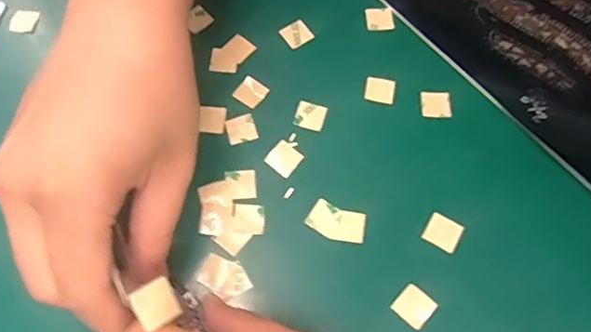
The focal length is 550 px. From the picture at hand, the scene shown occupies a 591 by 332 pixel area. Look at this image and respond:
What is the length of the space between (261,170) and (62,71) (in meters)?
0.116

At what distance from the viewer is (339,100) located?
1.005ft

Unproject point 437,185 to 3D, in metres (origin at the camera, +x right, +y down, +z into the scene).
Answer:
(0.073, 0.009, 0.289)

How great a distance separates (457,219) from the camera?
0.926 ft

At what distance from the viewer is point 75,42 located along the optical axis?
21.7cm

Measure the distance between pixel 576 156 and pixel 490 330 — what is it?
10.3cm

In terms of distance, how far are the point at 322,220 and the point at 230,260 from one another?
0.163ft

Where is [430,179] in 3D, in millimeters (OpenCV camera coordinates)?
(70, 7, 290)

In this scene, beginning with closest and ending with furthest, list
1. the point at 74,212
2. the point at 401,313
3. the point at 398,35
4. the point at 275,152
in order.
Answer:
the point at 74,212
the point at 401,313
the point at 275,152
the point at 398,35

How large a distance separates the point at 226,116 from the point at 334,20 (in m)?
0.089

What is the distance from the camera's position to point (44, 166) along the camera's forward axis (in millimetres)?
187

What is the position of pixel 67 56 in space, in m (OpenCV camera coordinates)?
(-0.091, -0.044, 0.213)

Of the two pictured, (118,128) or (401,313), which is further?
(401,313)

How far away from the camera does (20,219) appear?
0.649 ft

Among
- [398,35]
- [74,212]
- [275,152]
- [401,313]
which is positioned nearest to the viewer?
[74,212]

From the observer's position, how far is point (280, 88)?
12.14 inches

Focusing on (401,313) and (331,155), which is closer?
(401,313)

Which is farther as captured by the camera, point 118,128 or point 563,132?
point 563,132

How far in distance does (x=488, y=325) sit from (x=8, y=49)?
300 mm

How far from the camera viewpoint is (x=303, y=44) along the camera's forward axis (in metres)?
0.320

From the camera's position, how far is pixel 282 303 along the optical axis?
0.267m

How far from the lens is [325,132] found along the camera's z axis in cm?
29.9

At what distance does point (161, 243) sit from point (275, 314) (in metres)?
0.067
